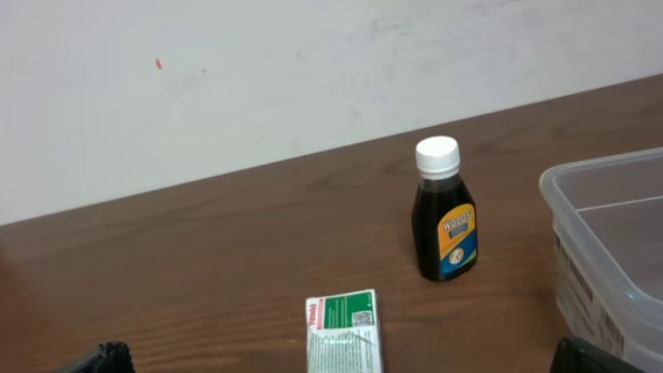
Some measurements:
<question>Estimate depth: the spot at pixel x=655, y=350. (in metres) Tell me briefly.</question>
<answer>0.173 m.</answer>
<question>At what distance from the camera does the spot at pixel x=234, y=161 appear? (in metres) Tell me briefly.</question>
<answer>The camera is 0.629 m from the spot at pixel x=234, y=161.</answer>
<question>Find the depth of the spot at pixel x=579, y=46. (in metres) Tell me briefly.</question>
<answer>The camera is 0.573 m from the spot at pixel x=579, y=46.</answer>
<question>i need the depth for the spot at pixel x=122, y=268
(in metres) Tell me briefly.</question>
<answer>Approximately 0.476 m.</answer>
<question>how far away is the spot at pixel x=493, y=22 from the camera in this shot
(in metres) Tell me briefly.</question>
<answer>Depth: 0.555 m.</answer>
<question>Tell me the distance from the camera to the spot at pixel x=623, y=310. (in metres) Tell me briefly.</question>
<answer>Somewhere near 0.176 m.</answer>
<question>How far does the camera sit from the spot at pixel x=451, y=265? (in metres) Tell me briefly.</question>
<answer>Roughly 0.336 m from the viewpoint.</answer>
